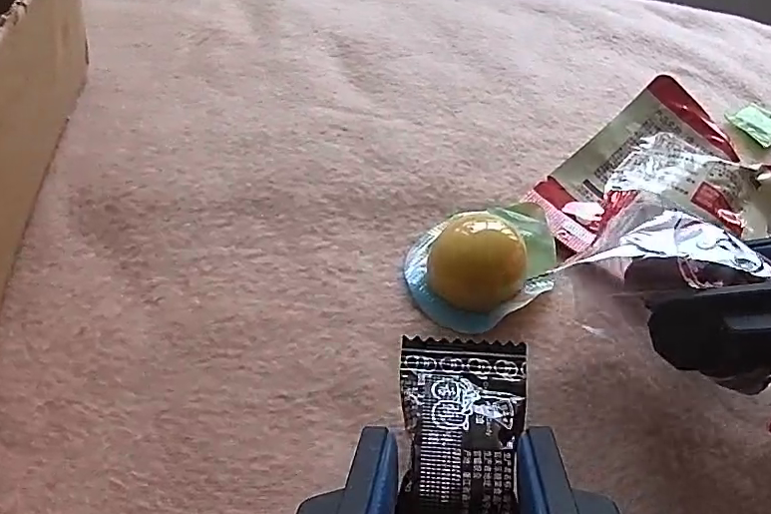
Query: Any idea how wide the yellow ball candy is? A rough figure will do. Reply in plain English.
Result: 25 mm
